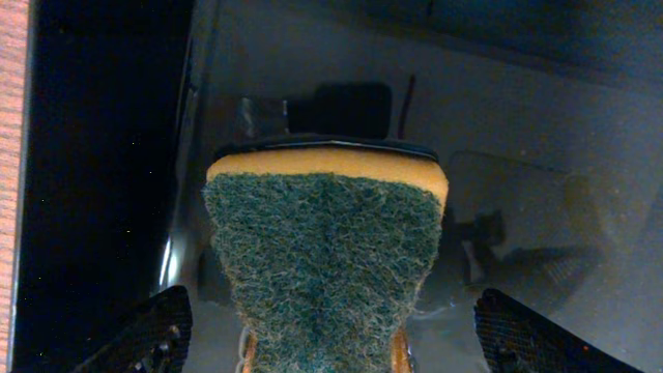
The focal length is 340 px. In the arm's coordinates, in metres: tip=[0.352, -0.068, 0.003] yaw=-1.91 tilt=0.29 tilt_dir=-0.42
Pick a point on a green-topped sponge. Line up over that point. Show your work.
Green-topped sponge: at (326, 249)
Going straight down, the gripper lands at: (329, 306)
Gap right in the picture ≈ -0.001 m
Gap up in the picture ≈ 0.022 m
Picture right, in the arm's axes = (cos(yaw), sin(yaw)) = (cos(-1.91), sin(-1.91)) = (-0.333, -0.943)
Picture up, in the arm's axes = (-sin(yaw), cos(yaw)) = (0.943, -0.333)
Move = gap right × picture right + gap up × picture up = -0.001 × (-0.333, -0.943) + 0.022 × (0.943, -0.333) = (0.021, -0.006) m
Goal = tip + move = (0.352, -0.068) + (0.021, -0.006) = (0.373, -0.074) m
Length of the move = √(0.021² + (-0.006)²) = 0.022 m
Lined up before the move (within 0.02 m)? 0.022 ≥ 0.02, so no
